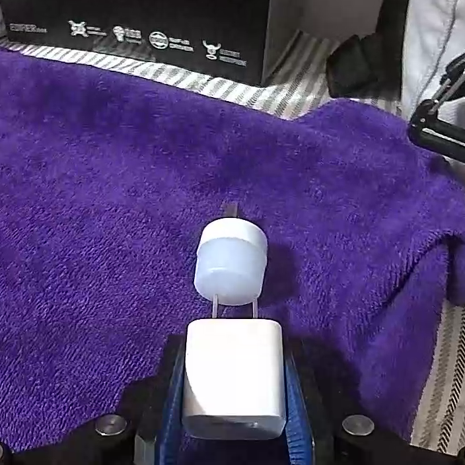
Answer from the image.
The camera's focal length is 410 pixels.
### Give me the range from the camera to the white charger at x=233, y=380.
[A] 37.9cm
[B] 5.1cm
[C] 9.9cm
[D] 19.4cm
C

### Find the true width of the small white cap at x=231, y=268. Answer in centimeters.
2.3cm.

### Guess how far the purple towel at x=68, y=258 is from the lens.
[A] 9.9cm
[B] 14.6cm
B

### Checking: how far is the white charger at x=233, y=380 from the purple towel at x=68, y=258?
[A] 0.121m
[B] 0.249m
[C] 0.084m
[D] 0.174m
C

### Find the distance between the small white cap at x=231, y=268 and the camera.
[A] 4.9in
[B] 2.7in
A

